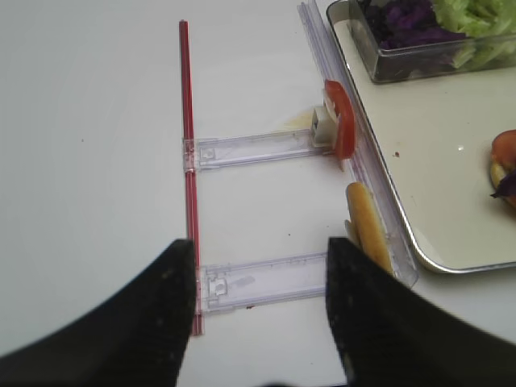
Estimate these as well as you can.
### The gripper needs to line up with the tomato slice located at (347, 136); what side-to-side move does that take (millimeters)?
right: 82

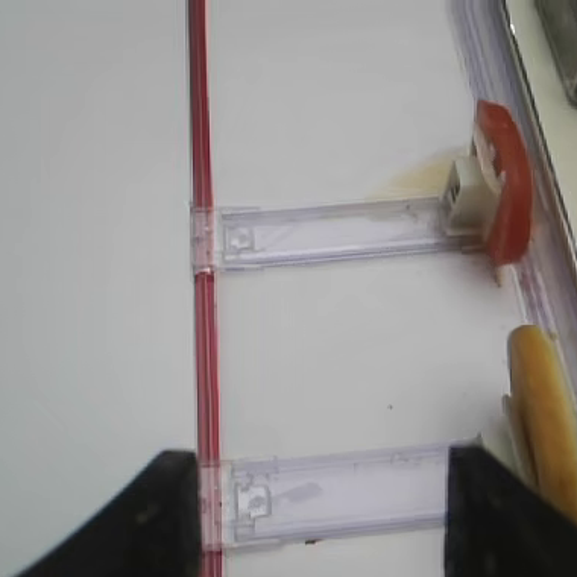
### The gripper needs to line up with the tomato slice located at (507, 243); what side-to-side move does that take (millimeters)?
right: 90

